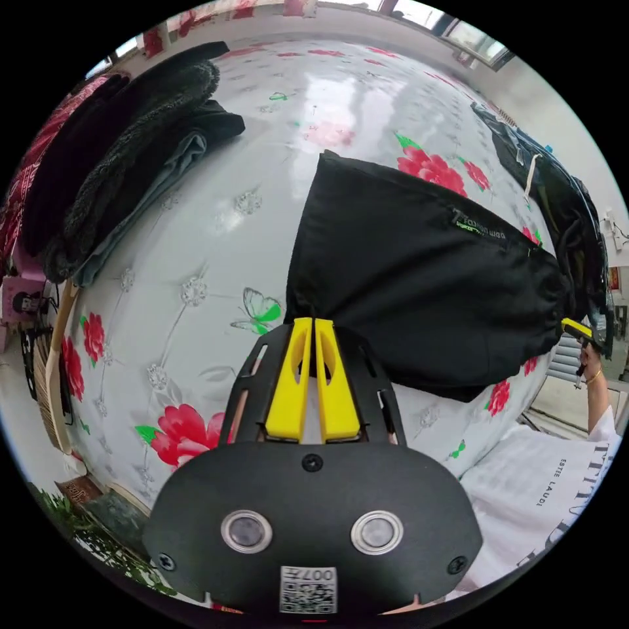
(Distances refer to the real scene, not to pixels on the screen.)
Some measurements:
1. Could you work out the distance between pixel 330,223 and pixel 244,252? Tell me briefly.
Around 0.095 meters, point to point.
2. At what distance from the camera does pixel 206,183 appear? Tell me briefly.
Close to 0.156 meters.
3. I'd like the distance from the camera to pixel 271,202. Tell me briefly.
That's 0.164 meters.
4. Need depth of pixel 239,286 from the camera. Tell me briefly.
Close to 0.161 meters.
